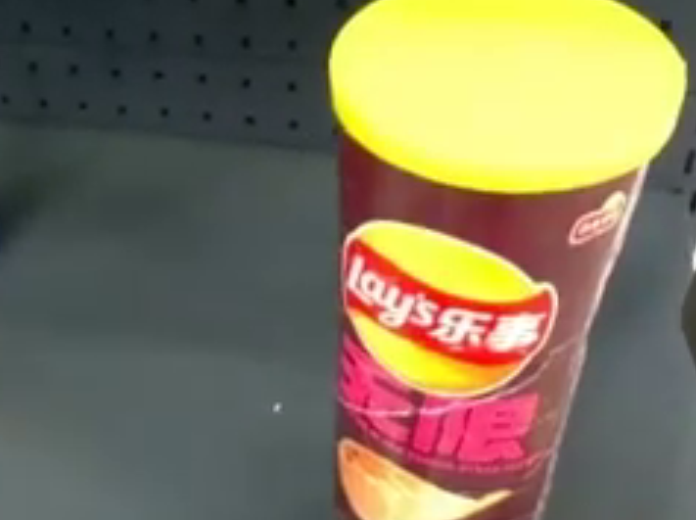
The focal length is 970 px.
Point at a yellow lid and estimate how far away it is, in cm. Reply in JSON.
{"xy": [509, 80], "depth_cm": 18.2}
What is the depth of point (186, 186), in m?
0.52
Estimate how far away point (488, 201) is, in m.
0.17
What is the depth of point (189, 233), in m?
0.49
